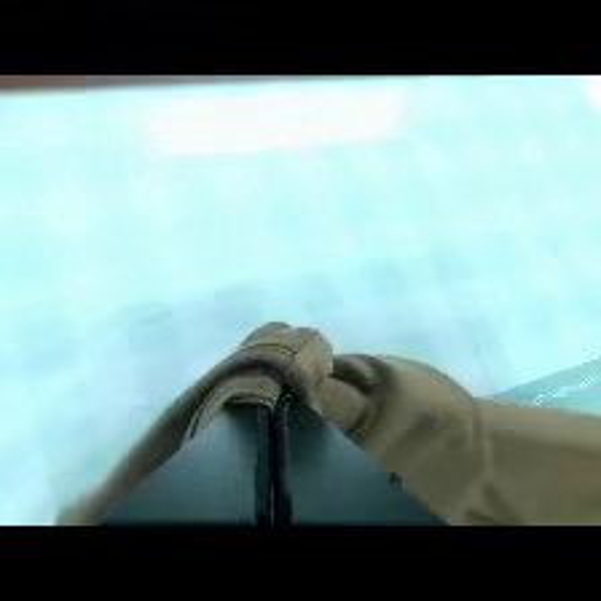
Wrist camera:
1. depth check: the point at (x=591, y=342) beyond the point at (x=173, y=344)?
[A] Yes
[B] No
A
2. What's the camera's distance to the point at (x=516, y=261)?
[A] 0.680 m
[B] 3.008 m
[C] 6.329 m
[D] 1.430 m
A
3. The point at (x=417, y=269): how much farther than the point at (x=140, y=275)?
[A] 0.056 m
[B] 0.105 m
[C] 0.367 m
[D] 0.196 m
B
